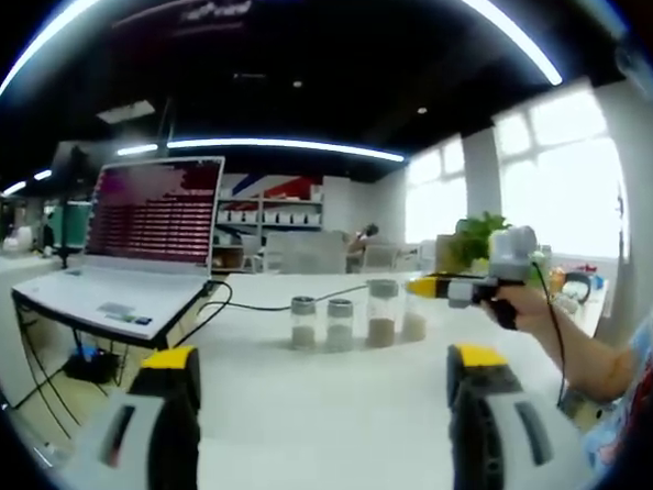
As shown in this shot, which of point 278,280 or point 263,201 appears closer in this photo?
point 278,280

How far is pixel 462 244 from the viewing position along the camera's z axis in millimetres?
1008

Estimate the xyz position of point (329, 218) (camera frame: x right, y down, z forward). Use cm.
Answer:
(6.6, -64.4, 546.9)

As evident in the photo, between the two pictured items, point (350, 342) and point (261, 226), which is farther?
point (261, 226)

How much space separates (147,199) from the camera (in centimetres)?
36.9

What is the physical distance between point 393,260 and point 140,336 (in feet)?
9.479

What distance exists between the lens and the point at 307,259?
1.749 m

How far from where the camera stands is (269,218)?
5156 mm

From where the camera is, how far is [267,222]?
16.813 feet

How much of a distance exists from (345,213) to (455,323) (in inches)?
203.77

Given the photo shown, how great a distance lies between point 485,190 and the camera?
2.470 m

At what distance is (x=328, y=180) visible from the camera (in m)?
5.540

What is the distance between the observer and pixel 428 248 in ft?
4.399

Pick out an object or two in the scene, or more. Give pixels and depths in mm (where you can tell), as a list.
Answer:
- open laptop (150,252): 353 mm
- bright windows (562,176)
- green plant (478,236): 943 mm
- worktop (297,426): 189 mm

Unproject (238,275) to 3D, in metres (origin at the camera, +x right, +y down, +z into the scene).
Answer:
(-0.461, 0.156, 1.129)

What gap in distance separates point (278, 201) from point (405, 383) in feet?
17.292

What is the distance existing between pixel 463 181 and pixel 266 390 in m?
3.634
